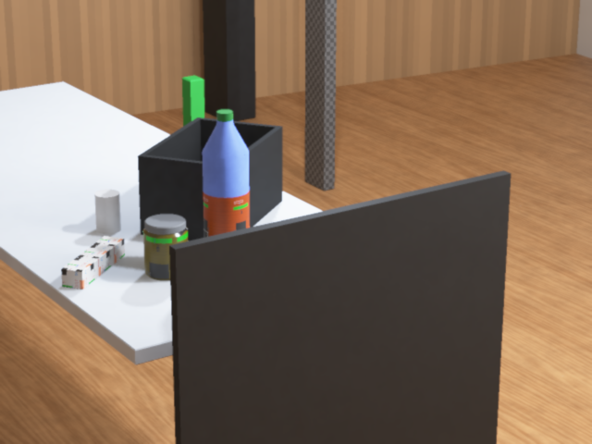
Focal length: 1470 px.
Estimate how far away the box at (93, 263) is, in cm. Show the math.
Physical size ≈ 5.4 cm
Edges: (84, 252), (101, 273)
Size in the image = sqrt((101 - 84)^2 + (273 - 252)^2) = 27 px
Distance from the camera = focal length * physical size / size in the image = 1470 * 5.4 / 27 = 294.0 cm
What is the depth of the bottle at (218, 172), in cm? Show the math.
Physical size ≈ 8.6 cm
Edges: (202, 173), (248, 172)
Size in the image = sqrt((248 - 202)^2 + (173 - 172)^2) = 46 px
Distance from the camera = focal length * physical size / size in the image = 1470 * 8.6 / 46 = 274.8 cm
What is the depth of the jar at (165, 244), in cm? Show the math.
Physical size ≈ 12.8 cm
Edges: (165, 214), (165, 280)
Size in the image = 280 - 214 = 66 px
Distance from the camera = focal length * physical size / size in the image = 1470 * 12.8 / 66 = 285.1 cm
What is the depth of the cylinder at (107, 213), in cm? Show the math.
Physical size ≈ 9.0 cm
Edges: (106, 189), (108, 233)
Size in the image = sqrt((108 - 106)^2 + (233 - 189)^2) = 44 px
Distance from the camera = focal length * physical size / size in the image = 1470 * 9.0 / 44 = 300.7 cm
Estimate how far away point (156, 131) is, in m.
3.73
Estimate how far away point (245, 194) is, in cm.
280.0
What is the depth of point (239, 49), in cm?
608.8
